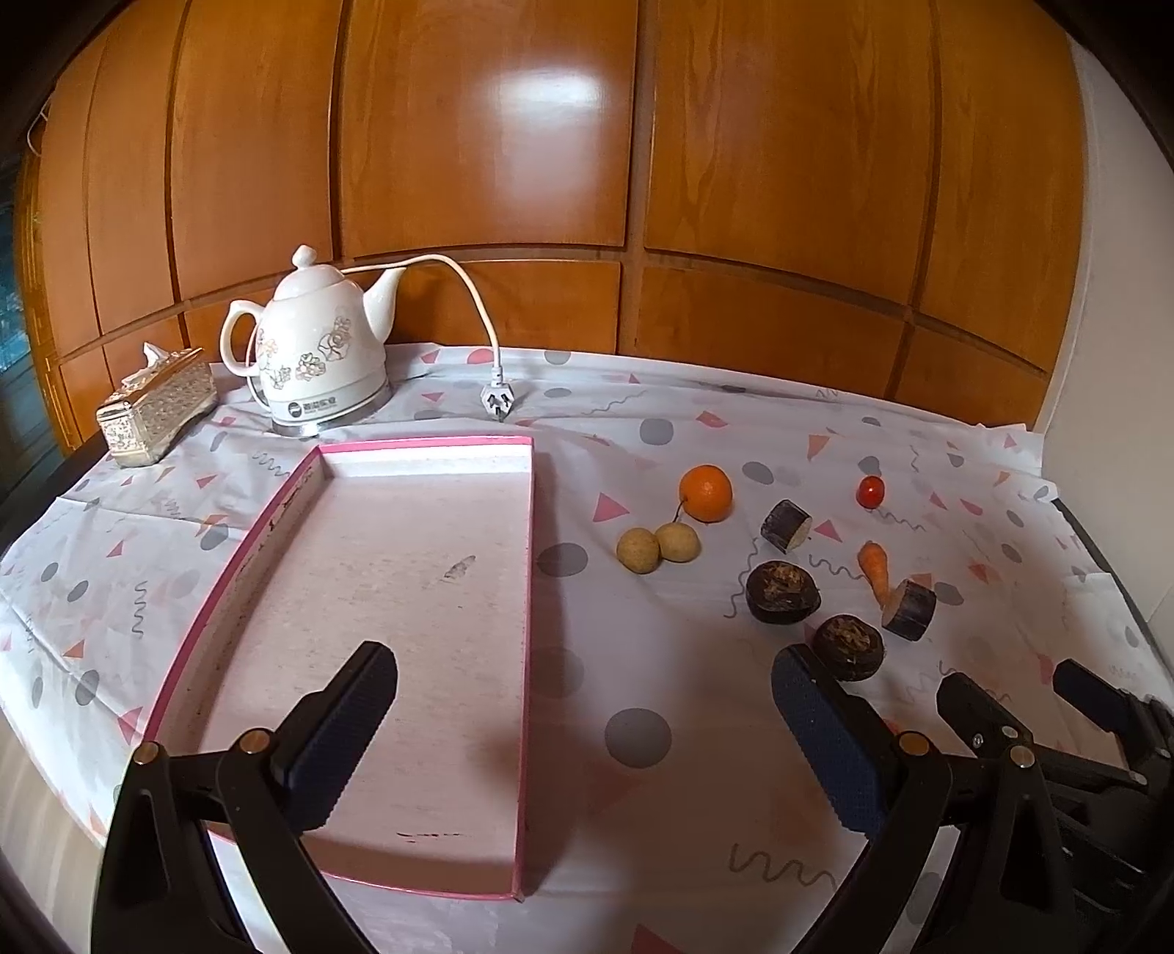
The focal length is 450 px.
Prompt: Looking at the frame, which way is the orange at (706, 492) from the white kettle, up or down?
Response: down

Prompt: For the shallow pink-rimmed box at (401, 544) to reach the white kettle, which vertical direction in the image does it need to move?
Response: up

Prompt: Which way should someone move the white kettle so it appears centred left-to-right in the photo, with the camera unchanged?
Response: right

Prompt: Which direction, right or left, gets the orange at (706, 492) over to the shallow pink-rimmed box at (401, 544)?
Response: left

